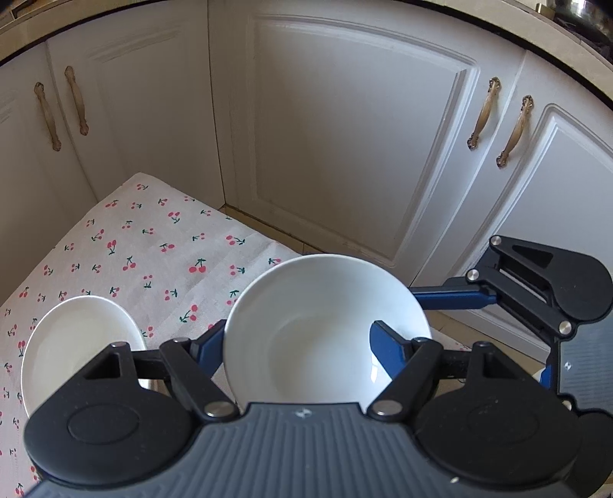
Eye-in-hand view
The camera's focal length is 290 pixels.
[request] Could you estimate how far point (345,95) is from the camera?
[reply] about 18.5 inches
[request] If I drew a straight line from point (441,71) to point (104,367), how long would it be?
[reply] about 20.5 inches
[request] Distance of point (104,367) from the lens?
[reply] about 2.9 inches
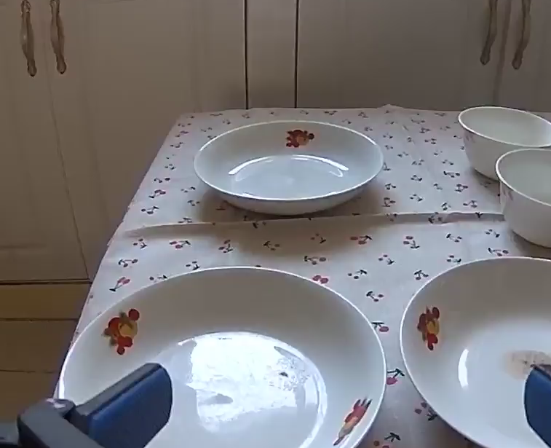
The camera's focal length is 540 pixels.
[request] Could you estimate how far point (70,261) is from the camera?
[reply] about 43.6 inches
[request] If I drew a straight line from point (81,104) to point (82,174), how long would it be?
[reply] about 5.5 inches
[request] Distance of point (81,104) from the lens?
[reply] about 36.8 inches
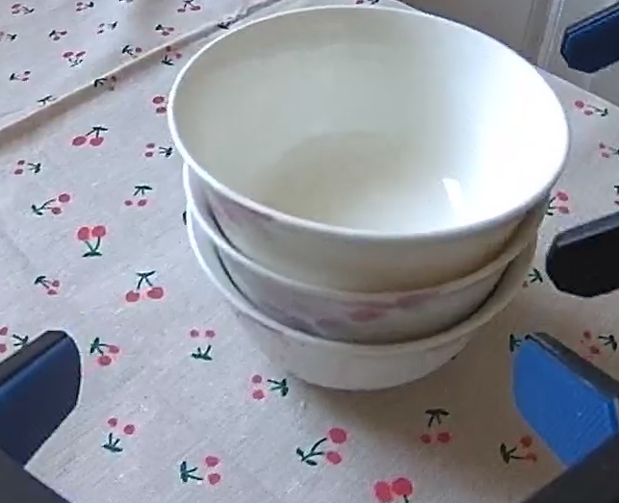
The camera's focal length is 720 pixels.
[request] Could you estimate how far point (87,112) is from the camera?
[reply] about 13.0 inches
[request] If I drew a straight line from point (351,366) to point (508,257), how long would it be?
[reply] about 2.0 inches
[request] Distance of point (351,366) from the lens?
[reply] about 7.7 inches
